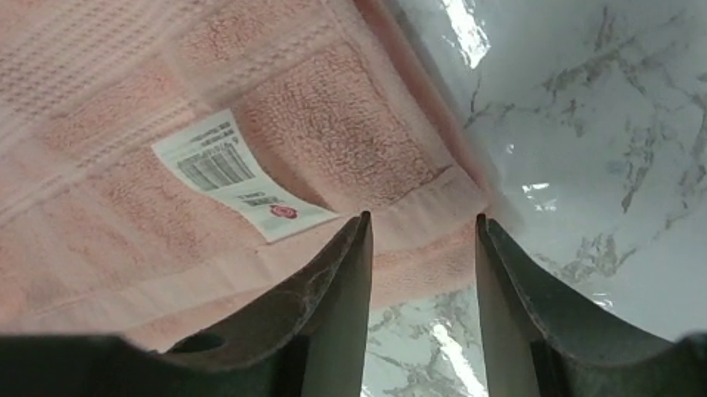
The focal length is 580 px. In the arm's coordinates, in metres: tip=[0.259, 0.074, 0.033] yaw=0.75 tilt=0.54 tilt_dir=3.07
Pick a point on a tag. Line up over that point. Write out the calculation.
Tag: pixel (242, 174)
Going straight down, the gripper lands at: (443, 198)
Error right in the image: about -0.058 m
Error up in the image: about 0.002 m
Image right, in the arm's axes = (cos(yaw), sin(yaw)) = (cos(0.75), sin(0.75)) = (0.732, 0.682)
Image up, in the arm's axes = (-sin(yaw), cos(yaw)) = (-0.682, 0.732)
Move = error right * image right + error up * image up = -0.058 * (0.732, 0.682) + 0.002 * (-0.682, 0.732) = (-0.044, -0.038) m
Goal = tip + move = (0.259, 0.074) + (-0.044, -0.038) = (0.215, 0.036) m
Length of the move = sqrt((-0.044)^2 + (-0.038)^2) = 0.058 m
Already lined up (within 0.02 m)? 0.058 >= 0.02, so no
